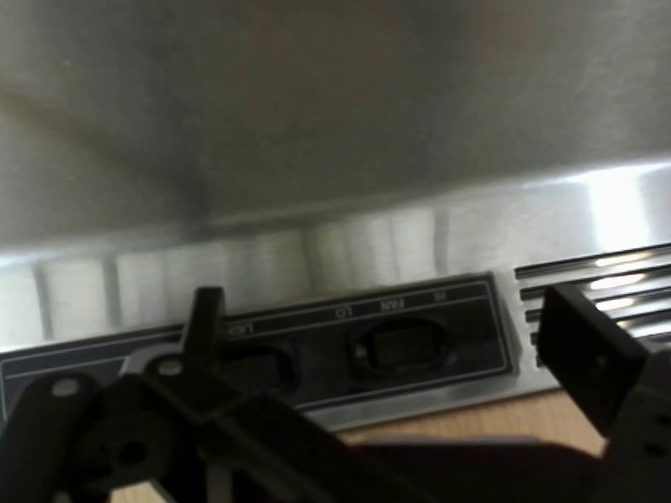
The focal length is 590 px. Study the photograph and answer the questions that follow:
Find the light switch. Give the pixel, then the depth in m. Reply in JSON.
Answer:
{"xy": [253, 369], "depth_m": 0.165}

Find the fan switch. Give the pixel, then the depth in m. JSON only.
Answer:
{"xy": [405, 345], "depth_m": 0.173}

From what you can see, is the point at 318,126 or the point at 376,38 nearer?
the point at 376,38

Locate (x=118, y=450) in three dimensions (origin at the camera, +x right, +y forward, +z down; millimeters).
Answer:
(-41, 109, 38)

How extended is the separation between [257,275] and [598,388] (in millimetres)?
90

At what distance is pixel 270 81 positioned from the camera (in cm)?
12.3

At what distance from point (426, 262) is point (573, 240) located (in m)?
0.047

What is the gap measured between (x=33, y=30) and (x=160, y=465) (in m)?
0.084

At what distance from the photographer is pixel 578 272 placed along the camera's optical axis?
0.187 meters

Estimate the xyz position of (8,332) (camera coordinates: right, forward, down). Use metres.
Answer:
(-0.091, 0.154, 0.022)

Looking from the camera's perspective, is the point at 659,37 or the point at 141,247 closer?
the point at 659,37

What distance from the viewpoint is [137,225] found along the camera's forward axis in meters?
0.161

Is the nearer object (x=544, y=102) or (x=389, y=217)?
(x=544, y=102)

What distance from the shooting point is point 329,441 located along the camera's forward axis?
0.287ft

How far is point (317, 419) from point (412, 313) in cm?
4.1

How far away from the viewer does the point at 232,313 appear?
0.166 m

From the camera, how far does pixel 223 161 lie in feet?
0.474

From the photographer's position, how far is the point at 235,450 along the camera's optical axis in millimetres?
87

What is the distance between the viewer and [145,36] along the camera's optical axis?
0.105m
